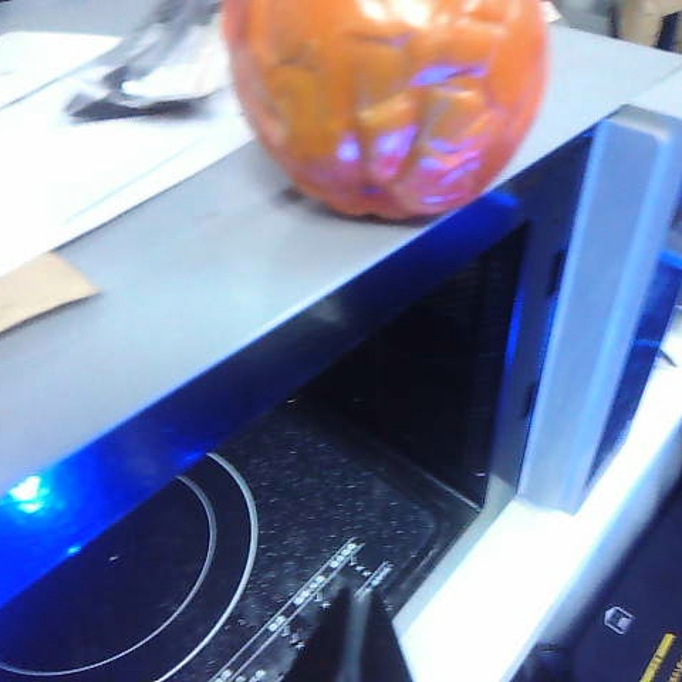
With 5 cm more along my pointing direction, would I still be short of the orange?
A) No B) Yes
B
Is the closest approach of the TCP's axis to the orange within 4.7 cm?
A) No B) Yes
A
